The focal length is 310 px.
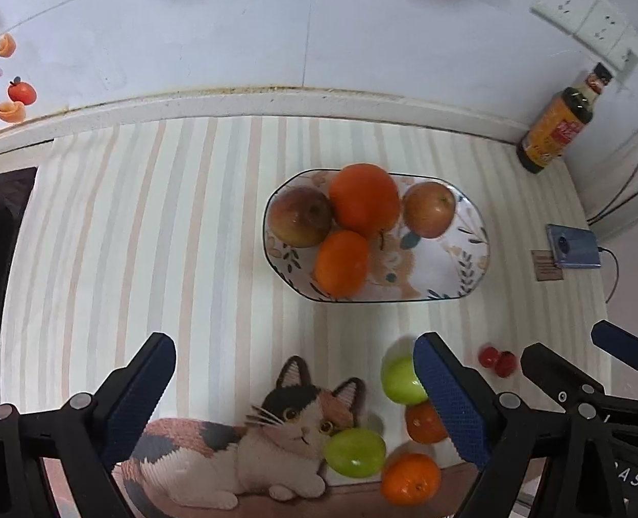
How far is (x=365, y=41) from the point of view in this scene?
306 millimetres

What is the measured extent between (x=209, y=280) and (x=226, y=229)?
0.208 ft

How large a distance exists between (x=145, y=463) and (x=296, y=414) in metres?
0.184

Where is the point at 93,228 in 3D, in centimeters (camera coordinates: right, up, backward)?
(-29.0, 3.7, -32.6)

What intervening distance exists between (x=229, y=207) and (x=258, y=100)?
0.521 feet

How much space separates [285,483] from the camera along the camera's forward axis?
0.268m

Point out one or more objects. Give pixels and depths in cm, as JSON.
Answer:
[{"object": "oval patterned plate", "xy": [460, 267], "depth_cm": 35.9}, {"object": "loose fruits", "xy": [354, 452], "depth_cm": 25.1}]

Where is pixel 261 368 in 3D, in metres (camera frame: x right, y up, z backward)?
(-0.058, -0.115, -0.307)

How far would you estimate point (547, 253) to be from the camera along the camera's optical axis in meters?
0.402

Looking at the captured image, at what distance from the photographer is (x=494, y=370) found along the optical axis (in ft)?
1.095

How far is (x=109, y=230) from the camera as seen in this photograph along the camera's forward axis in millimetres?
329

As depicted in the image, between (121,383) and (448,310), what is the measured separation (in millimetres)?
352

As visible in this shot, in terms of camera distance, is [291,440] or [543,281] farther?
[543,281]

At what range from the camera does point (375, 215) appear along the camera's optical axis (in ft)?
0.991

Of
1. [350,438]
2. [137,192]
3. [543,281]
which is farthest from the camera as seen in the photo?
[543,281]

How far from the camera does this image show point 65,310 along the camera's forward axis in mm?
289

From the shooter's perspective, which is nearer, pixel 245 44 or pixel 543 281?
pixel 245 44

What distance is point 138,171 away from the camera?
359 millimetres
